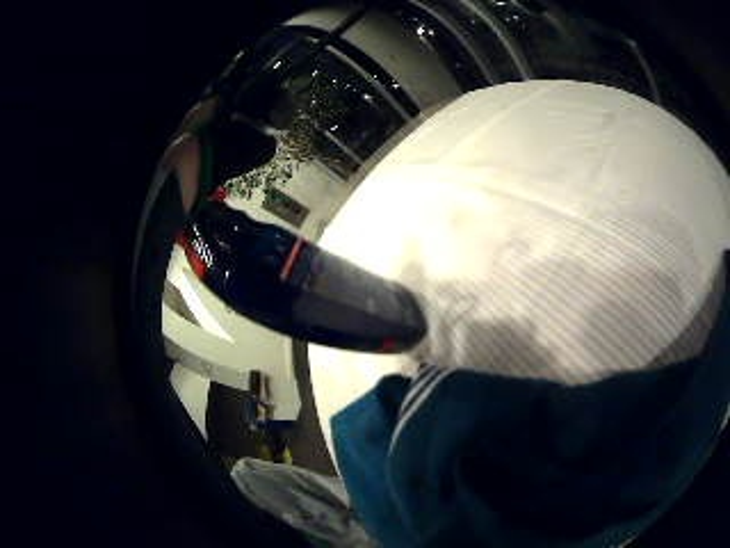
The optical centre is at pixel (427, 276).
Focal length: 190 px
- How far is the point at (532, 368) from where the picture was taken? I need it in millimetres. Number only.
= 93
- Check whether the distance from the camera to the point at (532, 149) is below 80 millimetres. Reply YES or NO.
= NO
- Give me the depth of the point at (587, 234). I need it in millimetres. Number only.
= 102
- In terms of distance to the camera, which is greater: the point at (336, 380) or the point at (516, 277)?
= point at (336, 380)
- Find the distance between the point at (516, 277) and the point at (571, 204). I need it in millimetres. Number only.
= 82
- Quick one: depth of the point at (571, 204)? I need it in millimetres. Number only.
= 118
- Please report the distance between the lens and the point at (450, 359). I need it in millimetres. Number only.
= 132
